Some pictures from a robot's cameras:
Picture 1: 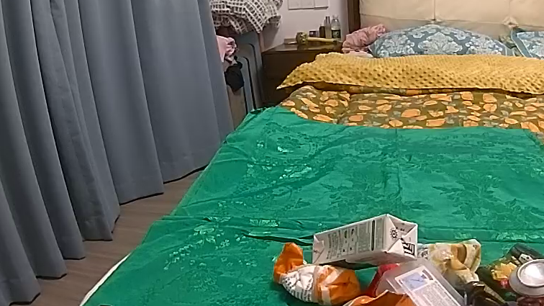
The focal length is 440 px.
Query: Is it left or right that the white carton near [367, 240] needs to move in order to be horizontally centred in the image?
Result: left
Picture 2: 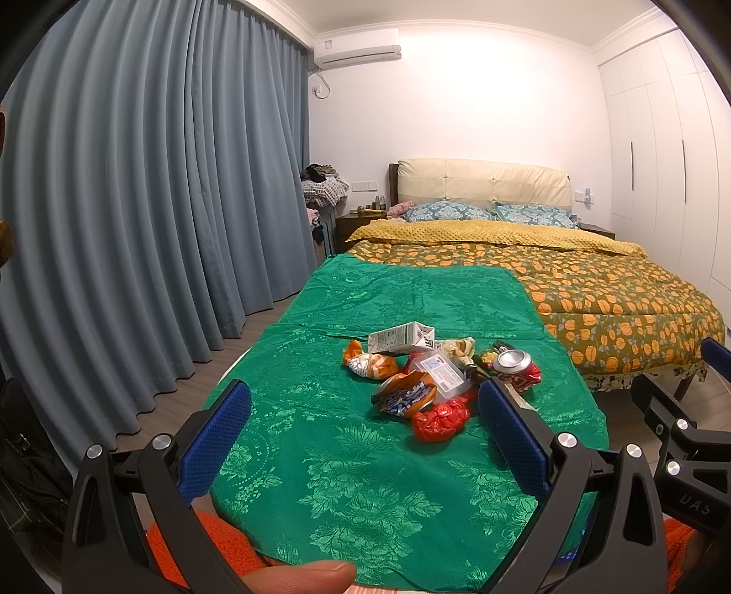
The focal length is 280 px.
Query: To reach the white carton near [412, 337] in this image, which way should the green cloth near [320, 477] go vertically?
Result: up
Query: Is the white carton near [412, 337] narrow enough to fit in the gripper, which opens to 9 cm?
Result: yes
